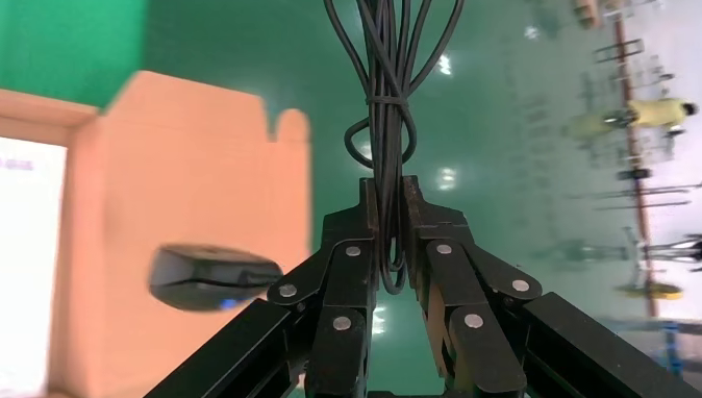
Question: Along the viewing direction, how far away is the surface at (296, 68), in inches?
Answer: roughly 26 in

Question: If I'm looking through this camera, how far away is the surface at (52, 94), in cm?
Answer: roughly 41 cm

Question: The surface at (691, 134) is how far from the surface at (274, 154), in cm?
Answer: roughly 415 cm

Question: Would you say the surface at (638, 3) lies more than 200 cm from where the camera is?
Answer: yes

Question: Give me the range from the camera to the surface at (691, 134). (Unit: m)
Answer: roughly 3.53 m

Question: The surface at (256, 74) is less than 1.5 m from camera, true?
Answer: yes

